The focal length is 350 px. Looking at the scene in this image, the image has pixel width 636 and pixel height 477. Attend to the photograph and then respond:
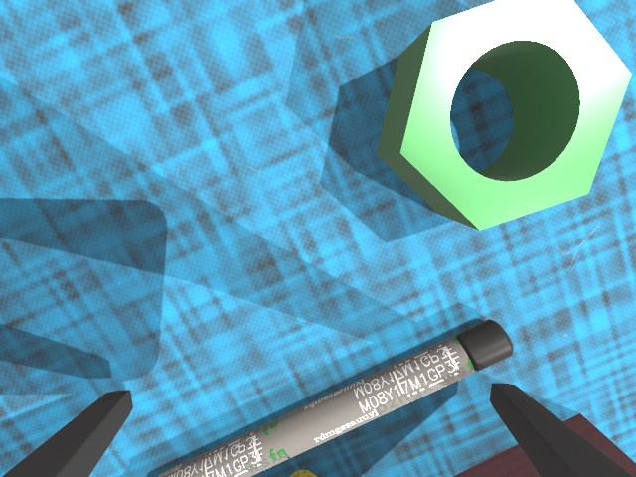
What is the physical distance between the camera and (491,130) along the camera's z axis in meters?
0.085

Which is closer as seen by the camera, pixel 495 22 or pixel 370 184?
pixel 495 22

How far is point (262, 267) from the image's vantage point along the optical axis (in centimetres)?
8.9

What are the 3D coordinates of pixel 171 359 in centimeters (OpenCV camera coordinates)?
(-3.9, 3.2, 9.3)

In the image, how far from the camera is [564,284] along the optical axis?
0.095 m

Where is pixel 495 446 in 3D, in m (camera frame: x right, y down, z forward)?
(0.053, 0.063, 0.106)

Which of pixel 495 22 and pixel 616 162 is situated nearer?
pixel 495 22

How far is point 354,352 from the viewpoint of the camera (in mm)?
96

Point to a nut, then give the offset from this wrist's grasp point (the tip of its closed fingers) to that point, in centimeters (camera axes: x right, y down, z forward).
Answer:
(543,90), offset (4.8, -7.0, -1.5)

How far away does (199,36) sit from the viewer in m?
0.077

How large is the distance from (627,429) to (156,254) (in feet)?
0.481

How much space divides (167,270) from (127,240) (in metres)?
0.012

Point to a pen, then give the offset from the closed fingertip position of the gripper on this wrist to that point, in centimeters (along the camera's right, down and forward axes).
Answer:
(353, 404), offset (1.0, 0.3, 0.2)

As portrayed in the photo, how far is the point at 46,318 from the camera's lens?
3.50 inches

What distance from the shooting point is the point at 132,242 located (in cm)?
8.6

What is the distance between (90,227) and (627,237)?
137 millimetres

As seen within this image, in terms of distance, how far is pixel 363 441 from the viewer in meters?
0.103

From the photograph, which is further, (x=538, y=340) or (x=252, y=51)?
(x=538, y=340)

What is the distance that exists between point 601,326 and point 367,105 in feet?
0.294
